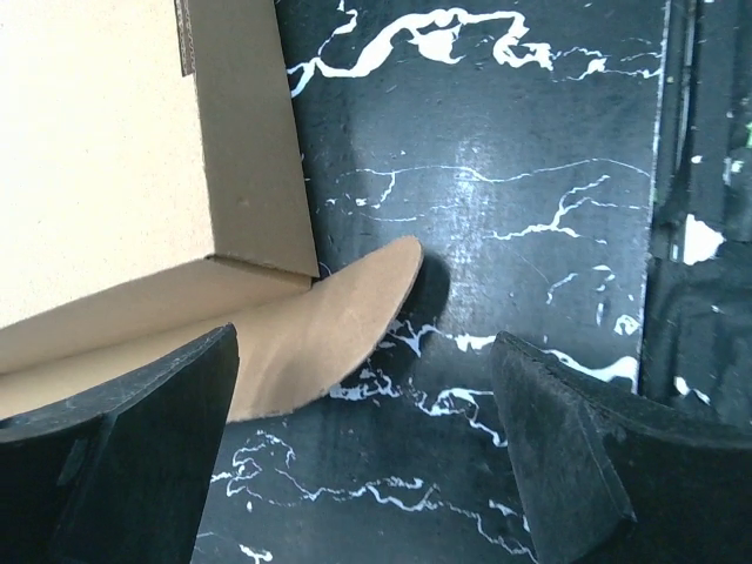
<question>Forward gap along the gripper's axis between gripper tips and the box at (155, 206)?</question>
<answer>30 mm</answer>
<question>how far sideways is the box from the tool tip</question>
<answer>Left: 65 mm</answer>
